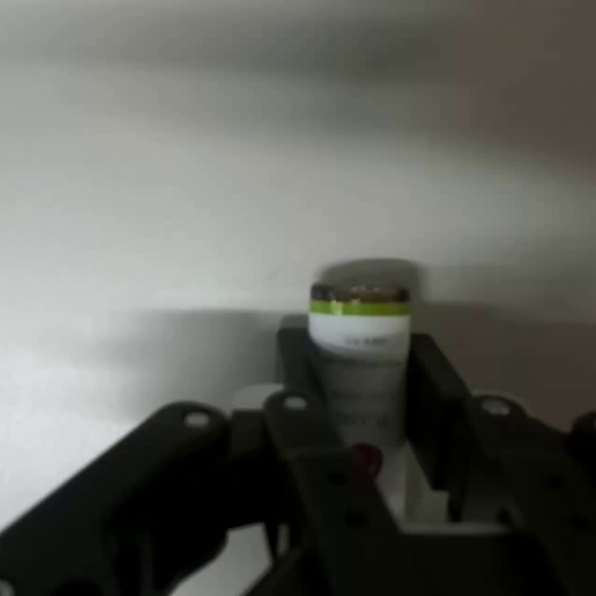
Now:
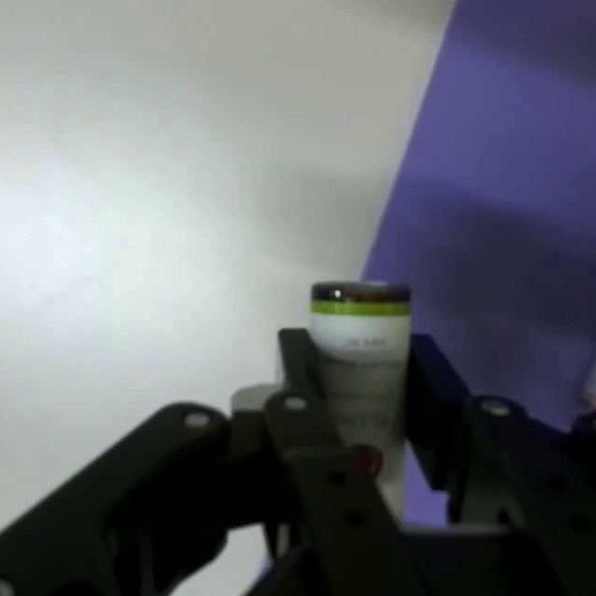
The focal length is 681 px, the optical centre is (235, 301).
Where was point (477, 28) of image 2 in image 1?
out of view
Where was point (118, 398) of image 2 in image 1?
out of view
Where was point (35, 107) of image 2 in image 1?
[115, 390]
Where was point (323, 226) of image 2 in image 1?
hidden
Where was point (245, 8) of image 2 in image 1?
[385, 183]
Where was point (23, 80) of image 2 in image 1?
[89, 357]
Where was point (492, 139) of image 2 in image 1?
out of view
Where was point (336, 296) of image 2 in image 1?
moved
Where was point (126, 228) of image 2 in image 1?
hidden
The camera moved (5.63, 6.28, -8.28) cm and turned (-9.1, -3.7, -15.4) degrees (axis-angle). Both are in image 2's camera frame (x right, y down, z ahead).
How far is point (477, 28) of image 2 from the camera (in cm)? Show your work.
Same point in image 1: out of view, so can't triangulate
Estimated depth ≈ 24.1 cm
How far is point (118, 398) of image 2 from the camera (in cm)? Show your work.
Same point in image 1: out of view, so can't triangulate
Estimated depth ≈ 28.5 cm
